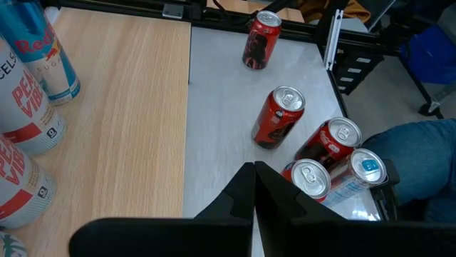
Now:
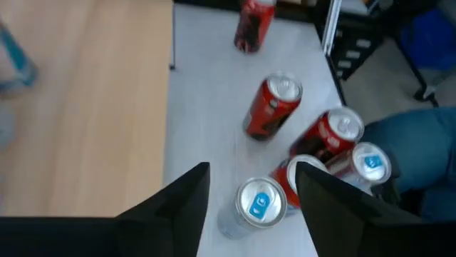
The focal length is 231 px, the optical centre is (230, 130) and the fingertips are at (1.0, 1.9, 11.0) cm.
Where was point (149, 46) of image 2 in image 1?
[172, 64]
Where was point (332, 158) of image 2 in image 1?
[334, 163]
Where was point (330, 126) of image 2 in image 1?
[331, 134]
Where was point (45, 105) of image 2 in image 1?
[87, 112]
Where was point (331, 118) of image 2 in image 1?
[331, 127]
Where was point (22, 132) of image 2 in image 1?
[69, 134]
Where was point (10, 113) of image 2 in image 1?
[62, 118]
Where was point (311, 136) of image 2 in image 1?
[314, 143]
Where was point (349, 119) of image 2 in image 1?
[348, 128]
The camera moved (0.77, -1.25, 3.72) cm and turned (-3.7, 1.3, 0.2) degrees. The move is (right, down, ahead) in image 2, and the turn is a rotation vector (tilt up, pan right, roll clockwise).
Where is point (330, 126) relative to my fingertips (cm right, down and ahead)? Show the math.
Same point in image 1: (331, 134)
Lens distortion: small
With the camera's turn undone = (331, 134) rotated by (3.7, -1.3, -0.2) degrees = (325, 119)
Parallax in y = 119 − 126 = -7 px, too small to triangulate
Estimated depth ≈ 31.5 cm
Right of the camera ≈ 13.8 cm
Down from the camera ≈ -0.5 cm
From the fingertips = (right, down, depth) − fingertips = (13.8, -0.5, 31.5) − (1.0, 1.9, 11.0) = (12.8, -2.4, 20.5) cm
Between the fingers? no
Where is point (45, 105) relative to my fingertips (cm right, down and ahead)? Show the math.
Same point in image 1: (87, 112)
Lens distortion: small
With the camera's turn undone = (87, 112) rotated by (3.7, -1.3, -0.2) degrees = (78, 97)
Parallax in x = 78 − 45 = 33 px
Pixels from centre = 78 − 230 = -152 px
Depth = (focal length × move right − pixels from centre × move ahead) ÷ parallax = (231 × 0.77 − (-152) × 3.72) ÷ 33 = (177.87 − (-565.44)) ÷ 33 = 743.31 ÷ 33 = 22.5 cm
Right of the camera ≈ -18.2 cm
Down from the camera ≈ -2.5 cm
From the fingertips = (right, down, depth) − fingertips = (-18.2, -2.5, 22.5) − (1.0, 1.9, 11.0) = (-19.2, -4.4, 11.5) cm
Between the fingers? no
